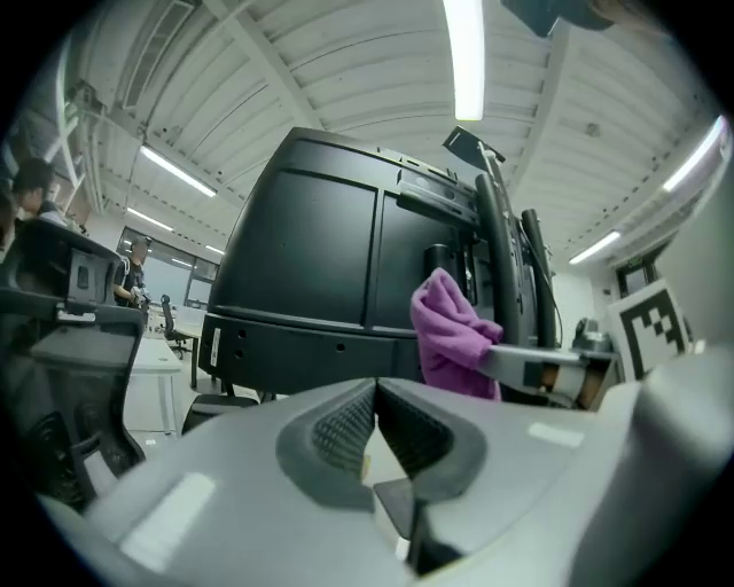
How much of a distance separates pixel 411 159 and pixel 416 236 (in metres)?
0.171

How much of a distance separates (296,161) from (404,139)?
166.1 centimetres

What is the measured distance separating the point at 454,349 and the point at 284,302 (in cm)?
25.3

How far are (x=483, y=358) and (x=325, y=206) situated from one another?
14.24 inches

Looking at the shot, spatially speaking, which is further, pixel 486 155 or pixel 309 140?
pixel 486 155

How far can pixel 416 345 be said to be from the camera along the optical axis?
0.993ft

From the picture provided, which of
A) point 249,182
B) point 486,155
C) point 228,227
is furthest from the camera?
point 228,227

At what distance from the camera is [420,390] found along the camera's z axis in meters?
0.086

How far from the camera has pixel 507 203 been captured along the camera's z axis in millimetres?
397

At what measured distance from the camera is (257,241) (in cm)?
27.7

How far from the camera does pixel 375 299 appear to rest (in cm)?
31.2

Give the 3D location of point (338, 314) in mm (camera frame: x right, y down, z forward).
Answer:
(-53, 37, 289)

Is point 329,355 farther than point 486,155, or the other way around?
point 486,155

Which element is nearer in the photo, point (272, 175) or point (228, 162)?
point (272, 175)

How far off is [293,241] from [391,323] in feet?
0.776

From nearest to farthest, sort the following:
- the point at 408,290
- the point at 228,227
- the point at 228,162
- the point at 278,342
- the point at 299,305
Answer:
1. the point at 278,342
2. the point at 299,305
3. the point at 408,290
4. the point at 228,162
5. the point at 228,227

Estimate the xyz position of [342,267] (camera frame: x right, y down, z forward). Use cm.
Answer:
(-5.0, -4.7, 31.0)

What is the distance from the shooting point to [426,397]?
0.253ft

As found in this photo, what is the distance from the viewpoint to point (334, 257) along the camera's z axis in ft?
1.017

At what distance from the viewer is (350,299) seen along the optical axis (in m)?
0.301

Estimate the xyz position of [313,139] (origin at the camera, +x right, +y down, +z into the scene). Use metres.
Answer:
(-0.154, -0.422, 0.368)

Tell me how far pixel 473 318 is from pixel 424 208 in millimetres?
237

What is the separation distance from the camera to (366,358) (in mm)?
264
